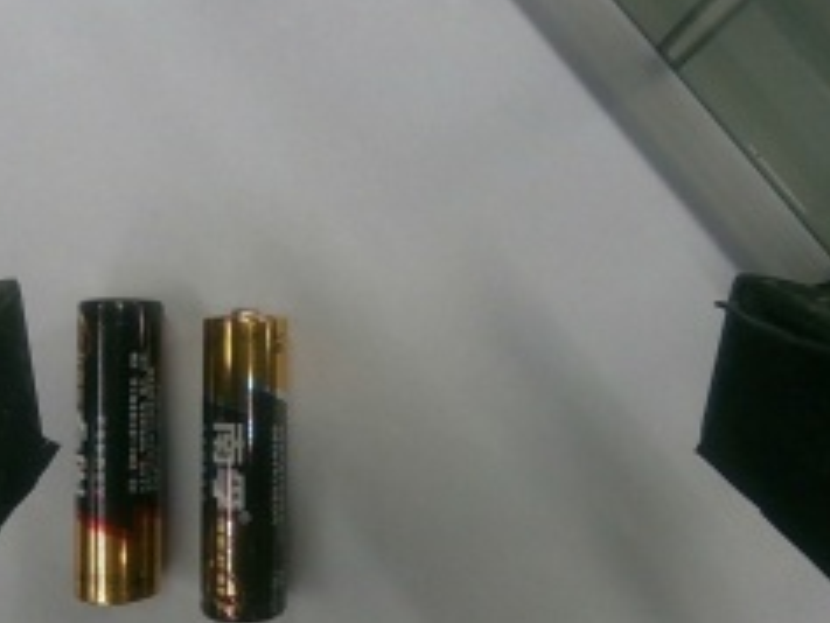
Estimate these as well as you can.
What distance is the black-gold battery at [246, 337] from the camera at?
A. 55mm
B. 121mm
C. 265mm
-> B. 121mm
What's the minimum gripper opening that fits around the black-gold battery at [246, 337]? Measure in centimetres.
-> 1.3cm
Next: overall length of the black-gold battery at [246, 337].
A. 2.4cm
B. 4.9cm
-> B. 4.9cm
